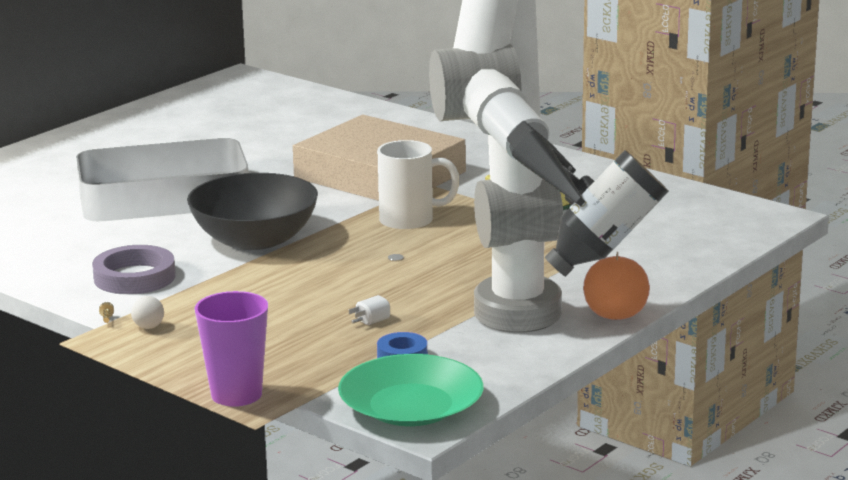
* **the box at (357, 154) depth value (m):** 2.8
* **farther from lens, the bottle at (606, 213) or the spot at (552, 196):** spot at (552, 196)
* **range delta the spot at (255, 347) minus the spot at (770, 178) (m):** -1.7
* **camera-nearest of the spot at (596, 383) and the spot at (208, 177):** spot at (208, 177)
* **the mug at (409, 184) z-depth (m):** 2.6
